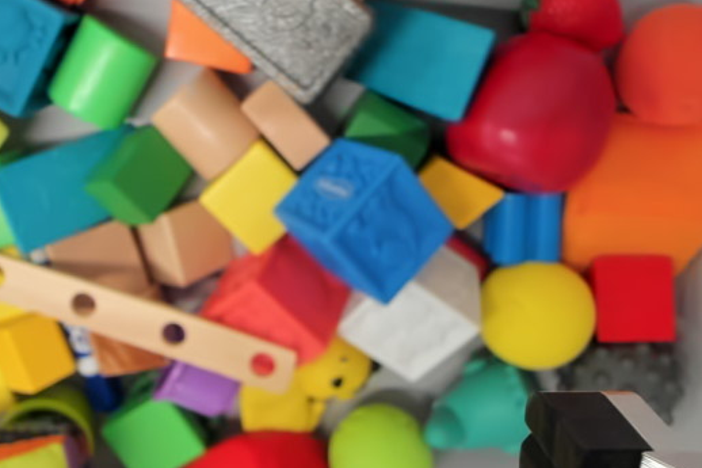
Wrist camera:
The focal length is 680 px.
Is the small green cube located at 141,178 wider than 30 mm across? Yes
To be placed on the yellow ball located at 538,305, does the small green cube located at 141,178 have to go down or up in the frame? down
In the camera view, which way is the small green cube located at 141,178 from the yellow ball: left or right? left
